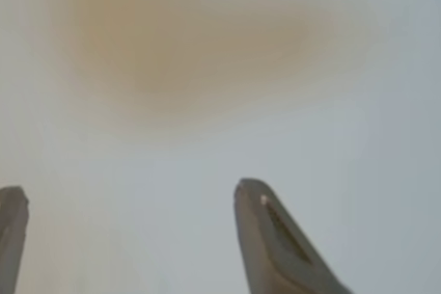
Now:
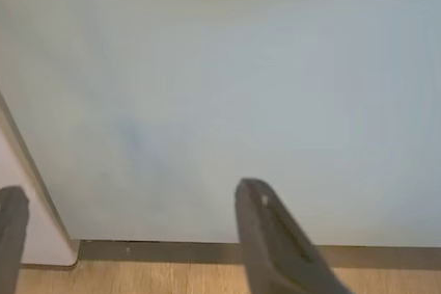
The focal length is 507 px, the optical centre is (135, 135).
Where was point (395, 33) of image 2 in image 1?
[229, 292]
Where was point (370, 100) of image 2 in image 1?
out of view
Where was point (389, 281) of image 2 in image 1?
out of view
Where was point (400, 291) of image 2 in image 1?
out of view
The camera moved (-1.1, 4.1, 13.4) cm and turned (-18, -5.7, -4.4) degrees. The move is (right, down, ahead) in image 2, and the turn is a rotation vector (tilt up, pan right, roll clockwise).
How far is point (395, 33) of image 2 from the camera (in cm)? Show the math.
Same point in image 1: (229, 292)
Lens distortion: small
With the camera's turn undone = (229, 292) rotated by (18, 5.7, 4.4) degrees = (271, 138)
Parallax in x = 271 - 395 = -124 px
Pixels from centre = 271 - 135 = 136 px
Depth = (focal length × move right - pixels from centre × move ahead) / parallax = (507 × (-1.1) - 136 × 13.4) / (-124) = (-557.7 - 1822.4) / (-124) = -2380.1 / (-124) = 19.2 cm
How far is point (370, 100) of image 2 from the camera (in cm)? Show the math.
Same point in image 1: out of view, so can't triangulate
Depth by eye ≈ 22.3 cm
